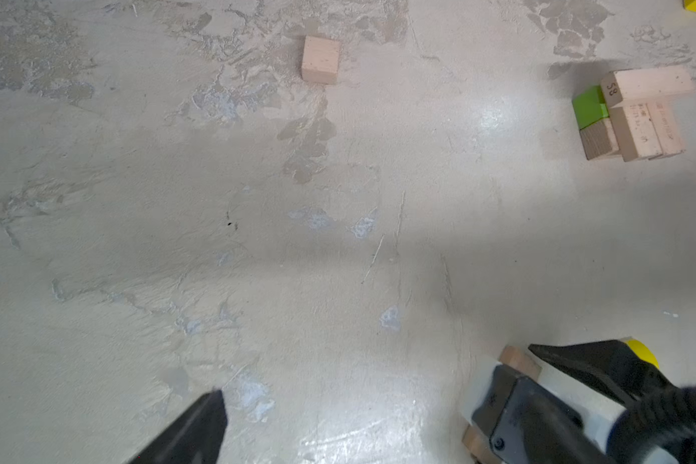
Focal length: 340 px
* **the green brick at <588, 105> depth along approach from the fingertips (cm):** 24.9
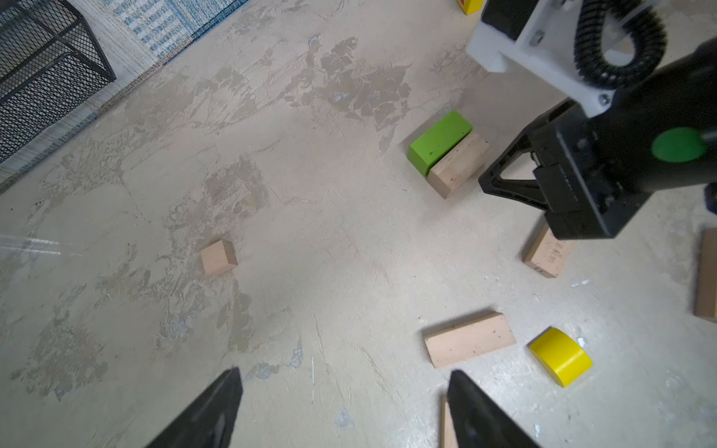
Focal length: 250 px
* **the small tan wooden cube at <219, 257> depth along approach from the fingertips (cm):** 17.5
